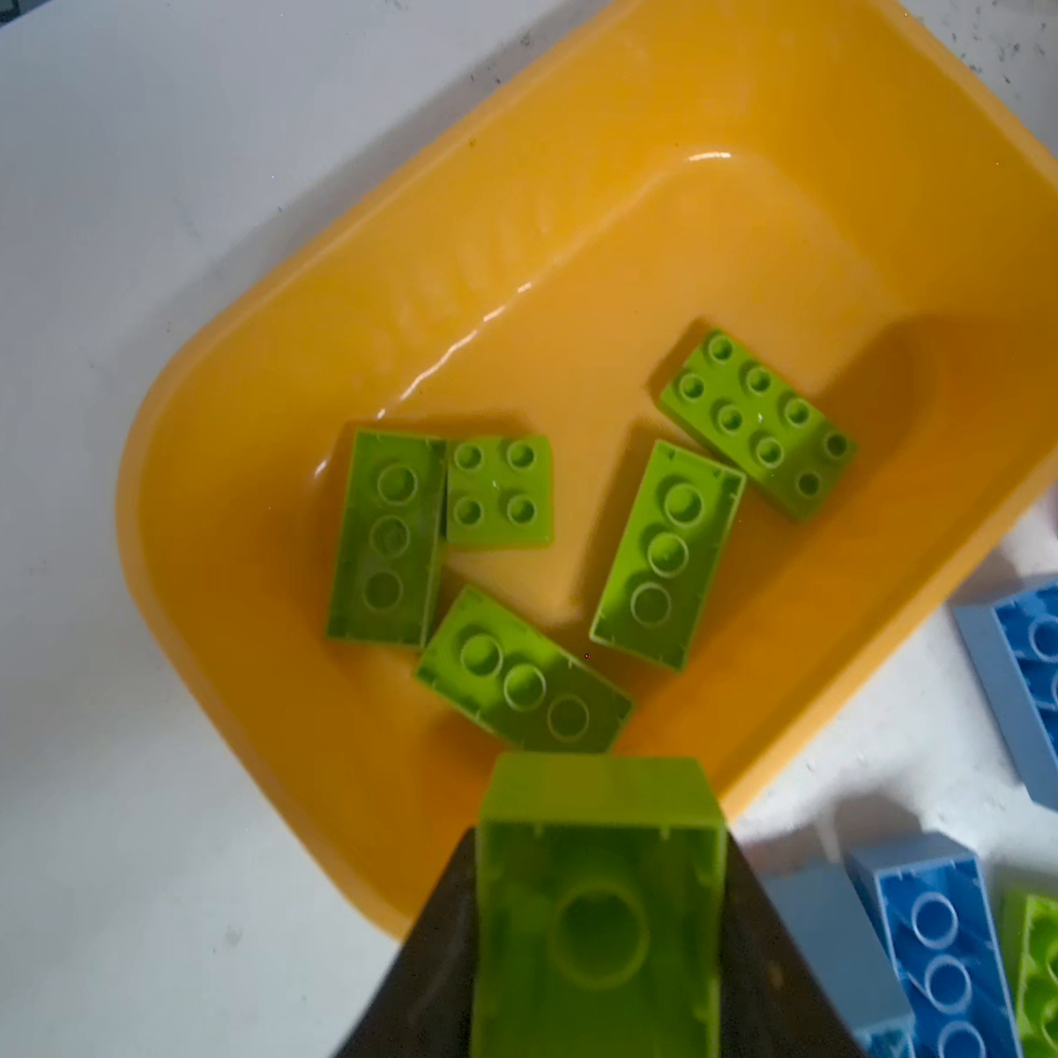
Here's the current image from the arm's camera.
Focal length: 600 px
Query: Does the green lego at <394, 501> miss out on being the more distant of it and the green brick at <599, 857> from the lens?
Result: no
Query: Between the claim that the green lego at <394, 501> is further left than the green brick at <599, 857> and the claim that the green brick at <599, 857> is further left than the green lego at <394, 501>, which is mistaken, the first claim or the second claim?
Result: the second claim
Query: If a flash went off at the camera, which object would its light reach first, the green lego at <394, 501> or the green brick at <599, 857>?
Result: the green brick
